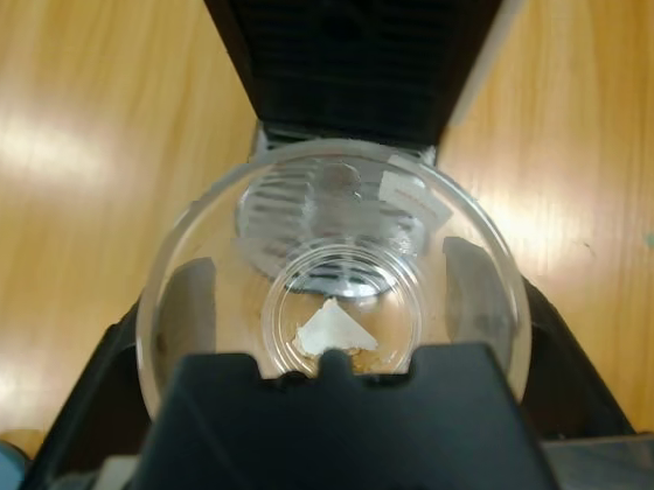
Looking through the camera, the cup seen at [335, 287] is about 14.5 centimetres away.
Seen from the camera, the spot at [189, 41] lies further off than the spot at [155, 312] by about 12.3 centimetres.
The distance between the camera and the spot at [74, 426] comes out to 6.5 centimetres.
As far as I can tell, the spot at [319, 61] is 12.6 centimetres from the camera.
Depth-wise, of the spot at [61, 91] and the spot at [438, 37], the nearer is the spot at [438, 37].
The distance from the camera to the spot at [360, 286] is 14.5 centimetres.
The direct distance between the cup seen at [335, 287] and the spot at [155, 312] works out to 7.3 centimetres.
